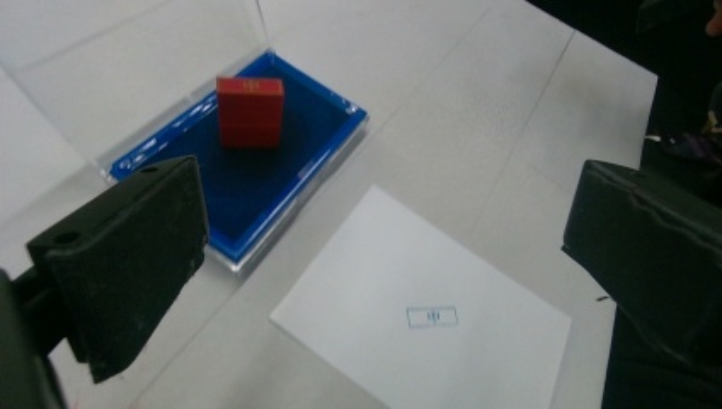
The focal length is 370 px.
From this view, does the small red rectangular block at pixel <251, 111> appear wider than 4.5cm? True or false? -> false
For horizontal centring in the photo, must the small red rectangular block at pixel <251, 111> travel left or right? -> right
